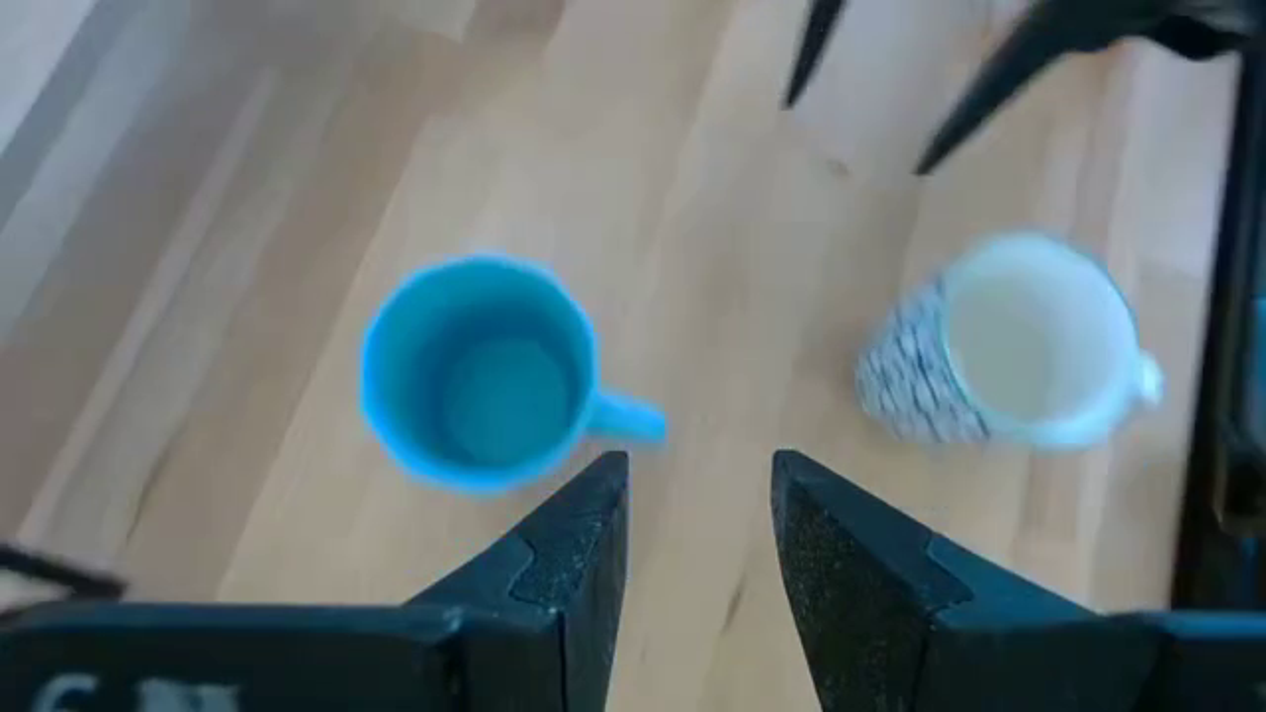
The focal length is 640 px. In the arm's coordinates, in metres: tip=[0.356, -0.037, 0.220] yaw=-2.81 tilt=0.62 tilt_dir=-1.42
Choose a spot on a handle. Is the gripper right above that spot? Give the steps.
Handle: at (1144, 374)
Where the gripper would land: (605, 514)
Gap right in the image ≈ 0.207 m
Gap up in the image ≈ 0.050 m
Image right, in the arm's axes = (cos(yaw), sin(yaw)) = (cos(-2.81), sin(-2.81)) = (-0.946, -0.326)
Image up, in the arm's axes = (-sin(yaw), cos(yaw)) = (0.326, -0.946)
Move = gap right × image right + gap up × image up = 0.207 × (-0.946, -0.326) + 0.050 × (0.326, -0.946) = (-0.180, -0.115) m
Goal = tip + move = (0.356, -0.037) + (-0.180, -0.115) = (0.176, -0.152) m
Length of the move = √((-0.180)² + (-0.115)²) = 0.214 m
Lined up (within 0.02 m)? 0.214 ≥ 0.02, so no
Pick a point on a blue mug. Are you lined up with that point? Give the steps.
Blue mug: at (485, 398)
Where the gripper would land: (605, 514)
Gap right in the image ≈ -0.060 m
Gap up in the image ≈ 0.055 m
Image right, in the arm's axes = (cos(yaw), sin(yaw)) = (cos(-2.81), sin(-2.81)) = (-0.946, -0.326)
Image up, in the arm's axes = (-sin(yaw), cos(yaw)) = (0.326, -0.946)
Move = gap right × image right + gap up × image up = -0.060 × (-0.946, -0.326) + 0.055 × (0.326, -0.946) = (0.075, -0.032) m
Goal = tip + move = (0.356, -0.037) + (0.075, -0.032) = (0.431, -0.069) m
Length of the move = √(0.075² + (-0.032)²) = 0.082 m
Lined up (within 0.02 m)? 0.082 ≥ 0.02, so no
